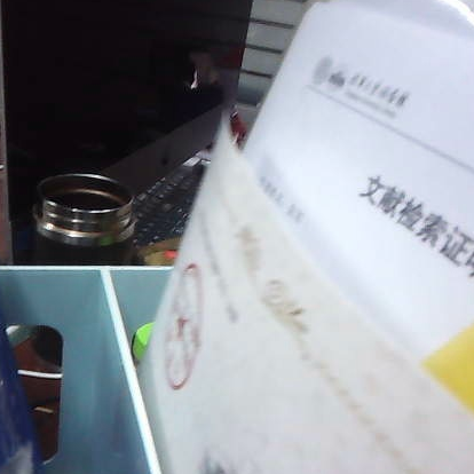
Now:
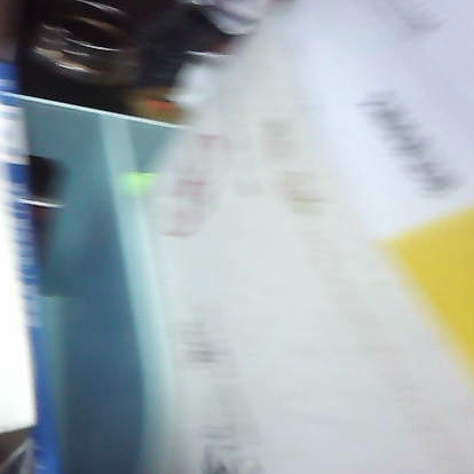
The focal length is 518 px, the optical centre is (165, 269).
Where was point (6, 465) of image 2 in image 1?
on the gripper
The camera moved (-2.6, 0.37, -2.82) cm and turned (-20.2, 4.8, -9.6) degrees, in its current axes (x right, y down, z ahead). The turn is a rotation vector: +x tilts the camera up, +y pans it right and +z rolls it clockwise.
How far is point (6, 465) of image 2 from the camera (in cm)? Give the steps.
In image 1: it moves with the camera, so can't triangulate
Depth: about 8.9 cm
